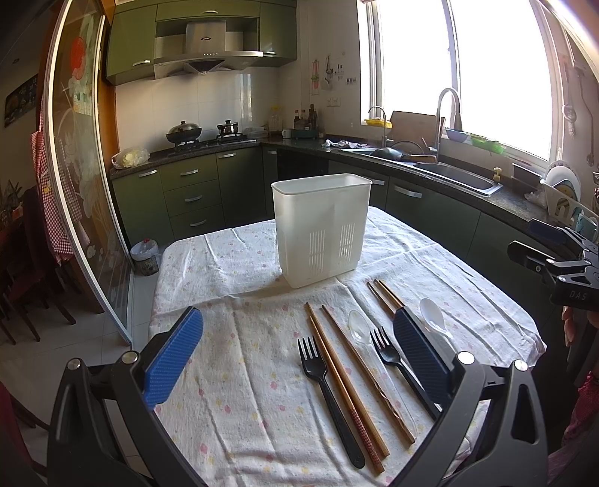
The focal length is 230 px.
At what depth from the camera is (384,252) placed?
1.471ft

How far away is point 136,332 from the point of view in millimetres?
1055

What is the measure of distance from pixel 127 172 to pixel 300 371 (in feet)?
5.953

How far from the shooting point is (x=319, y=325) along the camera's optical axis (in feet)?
0.977

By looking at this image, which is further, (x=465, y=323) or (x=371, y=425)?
(x=465, y=323)

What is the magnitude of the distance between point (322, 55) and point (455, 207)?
6.023 feet

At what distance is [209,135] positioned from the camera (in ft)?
6.672

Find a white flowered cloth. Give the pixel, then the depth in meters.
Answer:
(232, 352), 0.259 meters

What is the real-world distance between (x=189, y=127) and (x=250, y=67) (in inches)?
40.92

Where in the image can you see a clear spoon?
[360,330]

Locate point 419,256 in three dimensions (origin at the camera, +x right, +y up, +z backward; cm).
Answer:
(25.4, -2.3, -43.2)

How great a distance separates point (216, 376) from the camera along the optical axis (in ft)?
0.748

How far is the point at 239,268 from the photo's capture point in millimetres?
418

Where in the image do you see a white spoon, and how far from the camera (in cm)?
(431, 320), 28.4 cm

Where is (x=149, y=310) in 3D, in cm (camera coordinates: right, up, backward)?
(-95.5, -41.9, -122.5)

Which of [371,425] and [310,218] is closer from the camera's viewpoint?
[371,425]

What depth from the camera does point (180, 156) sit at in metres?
1.516

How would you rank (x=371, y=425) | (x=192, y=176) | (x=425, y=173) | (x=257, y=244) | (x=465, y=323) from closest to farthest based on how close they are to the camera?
(x=371, y=425) < (x=465, y=323) < (x=257, y=244) < (x=425, y=173) < (x=192, y=176)

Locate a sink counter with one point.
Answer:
[457, 176]

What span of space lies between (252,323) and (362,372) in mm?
160

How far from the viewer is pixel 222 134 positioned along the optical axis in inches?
73.44

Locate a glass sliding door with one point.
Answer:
(81, 180)

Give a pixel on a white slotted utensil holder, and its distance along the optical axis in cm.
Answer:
[321, 227], 32.6 cm
